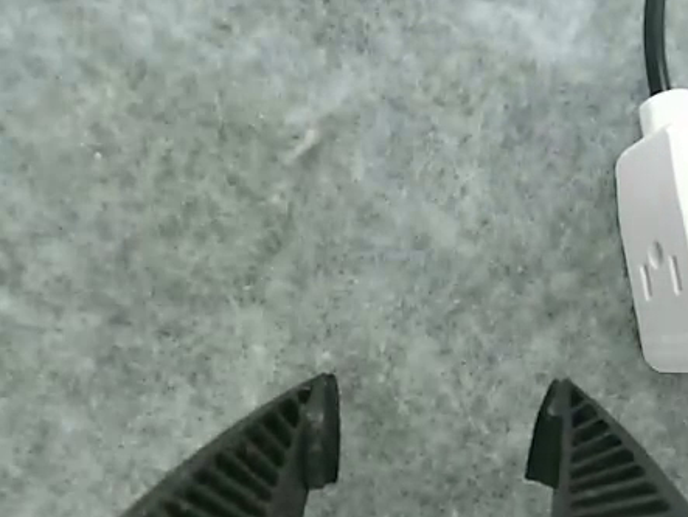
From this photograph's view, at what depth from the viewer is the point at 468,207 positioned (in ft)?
0.477

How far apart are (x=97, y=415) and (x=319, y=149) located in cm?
6.4

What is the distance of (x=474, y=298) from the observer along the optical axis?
144 millimetres

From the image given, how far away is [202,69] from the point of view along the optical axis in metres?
0.137

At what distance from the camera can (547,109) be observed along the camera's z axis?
0.152 m

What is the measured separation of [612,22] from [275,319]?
0.101m

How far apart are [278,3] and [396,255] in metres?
0.054

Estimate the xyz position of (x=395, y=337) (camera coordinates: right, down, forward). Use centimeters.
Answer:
(1.0, 1.6, 13.9)

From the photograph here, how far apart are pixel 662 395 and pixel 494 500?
46 mm

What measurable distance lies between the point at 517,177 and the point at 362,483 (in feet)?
0.234

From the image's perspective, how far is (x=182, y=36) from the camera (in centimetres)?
13.6

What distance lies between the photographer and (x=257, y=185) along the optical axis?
0.136 m

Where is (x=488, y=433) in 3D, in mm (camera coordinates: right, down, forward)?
(30, 36, 141)

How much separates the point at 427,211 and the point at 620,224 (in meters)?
0.045

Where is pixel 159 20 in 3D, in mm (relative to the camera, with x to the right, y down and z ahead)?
(-34, -44, 136)

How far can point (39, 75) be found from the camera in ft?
0.427

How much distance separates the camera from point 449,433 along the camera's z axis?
0.457 feet

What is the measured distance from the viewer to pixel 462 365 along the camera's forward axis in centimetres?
14.1

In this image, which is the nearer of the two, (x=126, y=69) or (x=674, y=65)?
(x=126, y=69)

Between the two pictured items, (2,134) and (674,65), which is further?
(674,65)
